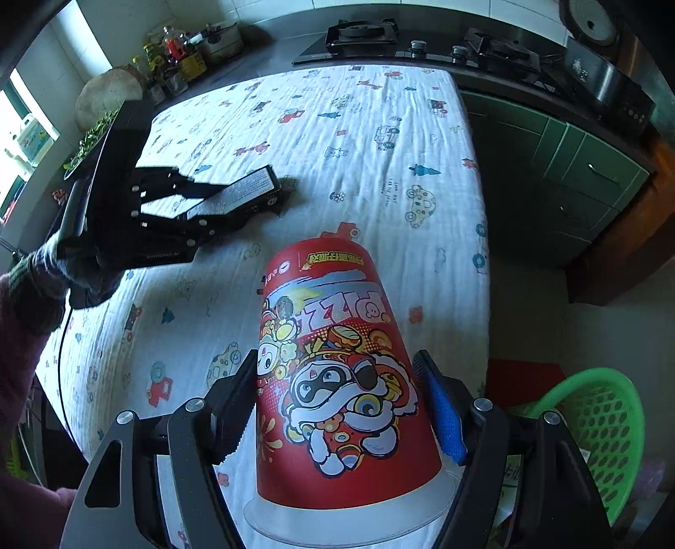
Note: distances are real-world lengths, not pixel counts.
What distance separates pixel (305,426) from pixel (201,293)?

192 mm

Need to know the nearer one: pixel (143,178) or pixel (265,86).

pixel (143,178)

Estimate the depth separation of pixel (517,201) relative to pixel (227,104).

257 mm

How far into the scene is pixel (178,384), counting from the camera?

188 mm

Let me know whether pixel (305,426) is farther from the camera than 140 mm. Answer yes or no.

no

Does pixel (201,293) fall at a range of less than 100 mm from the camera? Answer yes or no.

no

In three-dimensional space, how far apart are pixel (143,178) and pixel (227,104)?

339 mm

